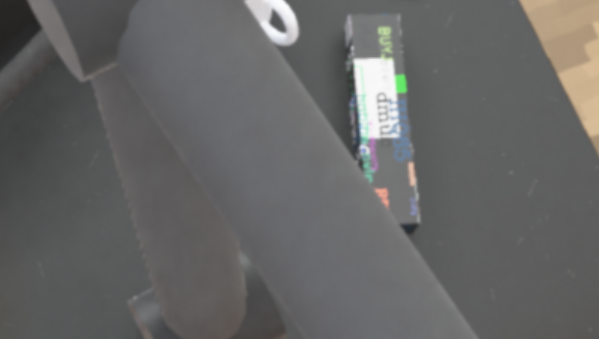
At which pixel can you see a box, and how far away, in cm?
[382,112], 120.4 cm

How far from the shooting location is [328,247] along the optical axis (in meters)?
0.586

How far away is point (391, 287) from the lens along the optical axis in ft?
1.923

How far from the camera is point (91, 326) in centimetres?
116.9

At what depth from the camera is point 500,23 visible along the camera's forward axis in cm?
128.1

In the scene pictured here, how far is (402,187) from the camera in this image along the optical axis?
118.6 cm

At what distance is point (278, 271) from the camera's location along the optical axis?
597mm

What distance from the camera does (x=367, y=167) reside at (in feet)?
3.898

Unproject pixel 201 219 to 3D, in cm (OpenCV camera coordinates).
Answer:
(-5.8, 2.9, 82.6)

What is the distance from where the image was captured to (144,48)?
60.4 centimetres

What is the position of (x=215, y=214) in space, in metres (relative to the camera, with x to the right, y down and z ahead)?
(-0.050, 0.027, 0.833)
